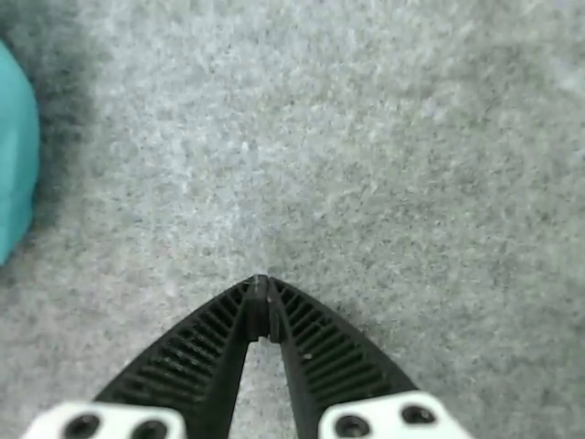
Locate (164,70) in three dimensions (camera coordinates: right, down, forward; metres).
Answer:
(-0.036, -0.044, 0.127)

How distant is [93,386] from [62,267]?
0.038 metres

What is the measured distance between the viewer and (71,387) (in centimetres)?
13.1

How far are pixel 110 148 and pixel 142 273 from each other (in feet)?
0.130

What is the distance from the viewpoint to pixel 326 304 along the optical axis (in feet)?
0.418

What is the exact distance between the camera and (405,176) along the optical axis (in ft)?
0.409

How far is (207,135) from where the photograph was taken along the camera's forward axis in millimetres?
127

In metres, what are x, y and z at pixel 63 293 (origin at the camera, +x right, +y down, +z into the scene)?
(-0.068, 0.024, 0.131)

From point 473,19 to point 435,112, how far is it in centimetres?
2.9

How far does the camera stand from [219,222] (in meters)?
0.128

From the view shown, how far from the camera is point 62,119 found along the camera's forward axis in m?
0.129

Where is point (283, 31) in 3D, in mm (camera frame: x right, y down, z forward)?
(0, -55, 125)

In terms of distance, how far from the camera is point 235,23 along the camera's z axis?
126 mm

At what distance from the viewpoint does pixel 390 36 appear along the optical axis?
12.3cm

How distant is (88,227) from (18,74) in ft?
0.152

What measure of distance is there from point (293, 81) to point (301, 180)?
0.097 ft

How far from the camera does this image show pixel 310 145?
12.6 cm

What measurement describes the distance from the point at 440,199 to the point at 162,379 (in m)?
0.090
